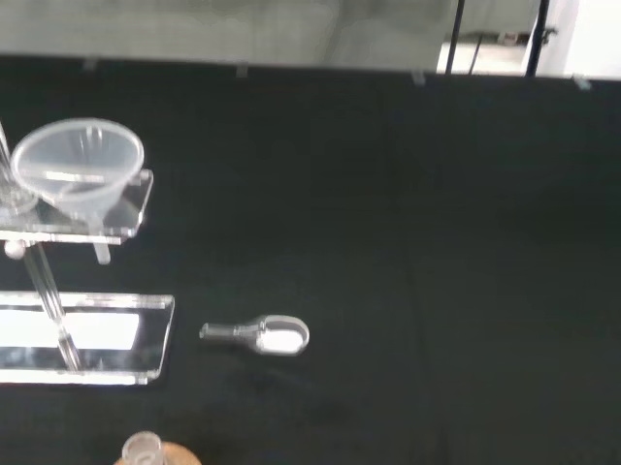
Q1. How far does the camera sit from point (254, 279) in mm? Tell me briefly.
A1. Roughly 642 millimeters from the viewpoint.

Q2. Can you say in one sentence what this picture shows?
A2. A black-covered table holds a clear stand with a funnel in it, a small transparent scoop-like item lying flat, and part of a clear glass-like container at the bottom edge.

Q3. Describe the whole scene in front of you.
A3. I see a black surface with a transparent two-level stand on the left, holding a translucent funnel. To the right of the stand lies a small clear object with a narrow handle and a rounded end, and a clear container sits by a round tan item at the bottom edge. Beyond the black surface there is a grey floor, with dark poles and a bright area at the top right.

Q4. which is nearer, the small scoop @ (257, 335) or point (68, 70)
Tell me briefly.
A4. Looks like the small scoop @ (257, 335).

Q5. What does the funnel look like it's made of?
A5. It seems to be made of translucent plastic.

